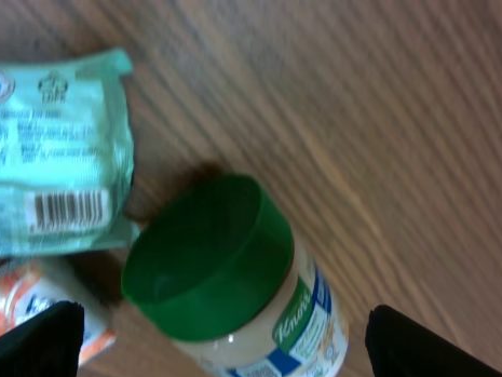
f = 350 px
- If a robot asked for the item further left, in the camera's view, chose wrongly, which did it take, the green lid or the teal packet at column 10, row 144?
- the green lid
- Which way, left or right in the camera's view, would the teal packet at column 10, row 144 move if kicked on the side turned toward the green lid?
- left
